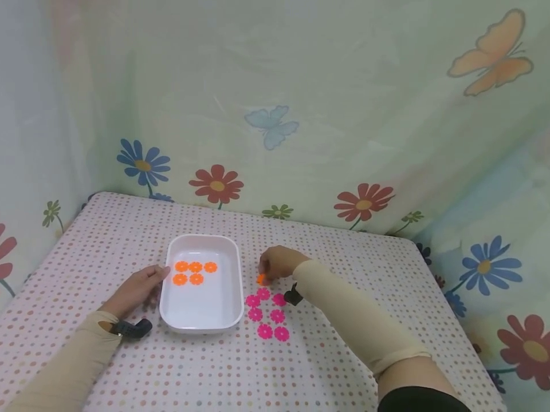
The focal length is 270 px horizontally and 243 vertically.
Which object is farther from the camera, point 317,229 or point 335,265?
point 317,229

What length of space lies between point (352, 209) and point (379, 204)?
0.234 ft

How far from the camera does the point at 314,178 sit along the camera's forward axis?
0.762 m

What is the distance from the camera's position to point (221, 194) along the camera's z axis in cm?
78.7

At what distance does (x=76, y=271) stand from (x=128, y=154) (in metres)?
0.347

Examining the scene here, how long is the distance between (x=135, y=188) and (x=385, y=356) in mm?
741

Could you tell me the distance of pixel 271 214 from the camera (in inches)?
33.54

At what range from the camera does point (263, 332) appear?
574 millimetres

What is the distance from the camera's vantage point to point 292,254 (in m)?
0.606

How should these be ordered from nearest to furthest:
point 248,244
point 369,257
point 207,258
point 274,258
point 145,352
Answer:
point 145,352 → point 274,258 → point 207,258 → point 248,244 → point 369,257

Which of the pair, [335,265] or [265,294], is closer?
[265,294]

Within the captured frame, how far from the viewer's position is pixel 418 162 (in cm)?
73.6

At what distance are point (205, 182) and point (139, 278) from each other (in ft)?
1.117

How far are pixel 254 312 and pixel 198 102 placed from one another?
52.8cm

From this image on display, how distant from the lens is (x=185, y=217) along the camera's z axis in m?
0.773

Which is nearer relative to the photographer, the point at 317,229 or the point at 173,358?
the point at 173,358

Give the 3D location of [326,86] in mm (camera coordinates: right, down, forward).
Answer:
(103, -270, 574)

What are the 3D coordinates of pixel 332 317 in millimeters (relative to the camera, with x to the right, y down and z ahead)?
(93, 202, 460)

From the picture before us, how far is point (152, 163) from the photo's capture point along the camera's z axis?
2.252 ft

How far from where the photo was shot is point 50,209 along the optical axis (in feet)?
1.839

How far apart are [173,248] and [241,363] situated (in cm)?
31.7

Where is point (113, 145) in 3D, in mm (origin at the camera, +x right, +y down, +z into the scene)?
(-429, -178, 677)

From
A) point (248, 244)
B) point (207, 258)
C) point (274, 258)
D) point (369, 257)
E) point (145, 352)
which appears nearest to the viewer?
point (145, 352)
